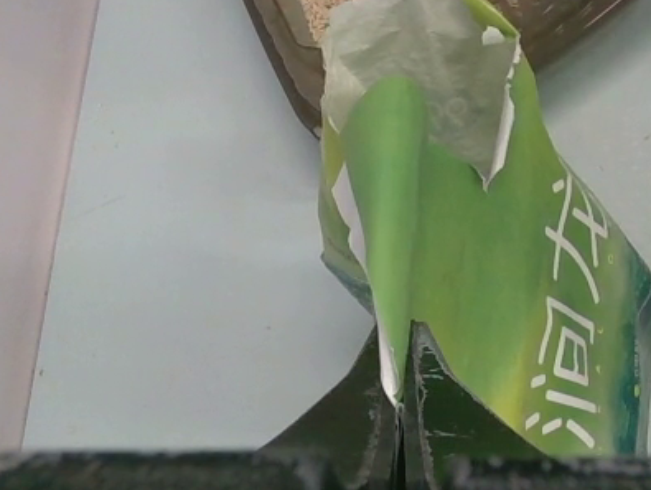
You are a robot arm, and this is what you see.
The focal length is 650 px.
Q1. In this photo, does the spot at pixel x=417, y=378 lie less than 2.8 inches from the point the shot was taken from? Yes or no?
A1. No.

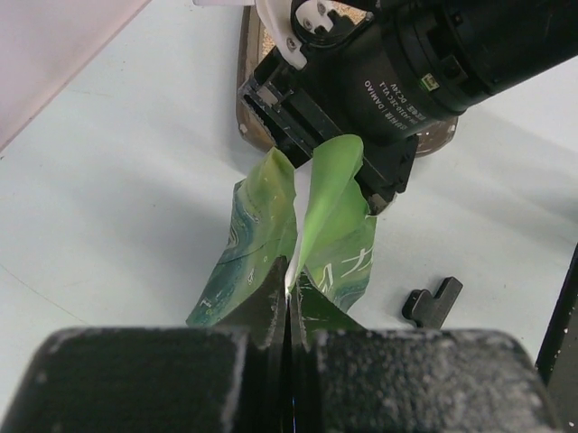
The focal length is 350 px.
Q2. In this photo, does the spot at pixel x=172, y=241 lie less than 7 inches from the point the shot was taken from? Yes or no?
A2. No.

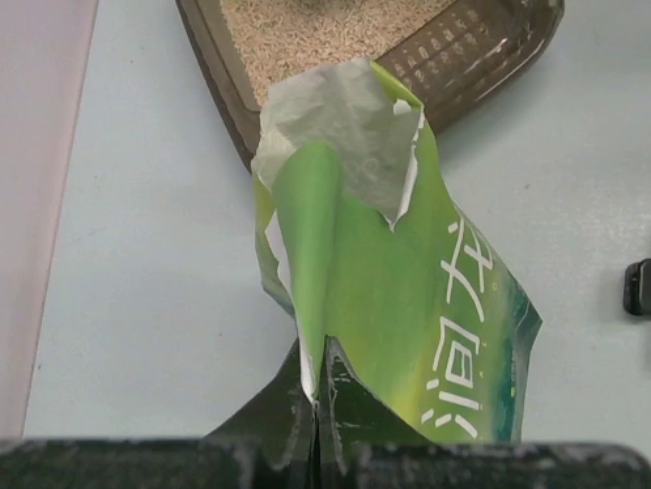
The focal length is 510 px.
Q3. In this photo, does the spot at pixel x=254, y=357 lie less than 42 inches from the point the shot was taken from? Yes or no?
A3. Yes.

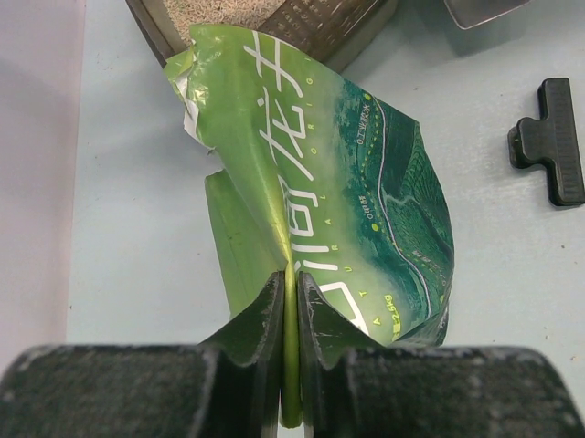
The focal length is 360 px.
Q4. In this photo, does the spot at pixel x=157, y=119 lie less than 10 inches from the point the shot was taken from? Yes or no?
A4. No.

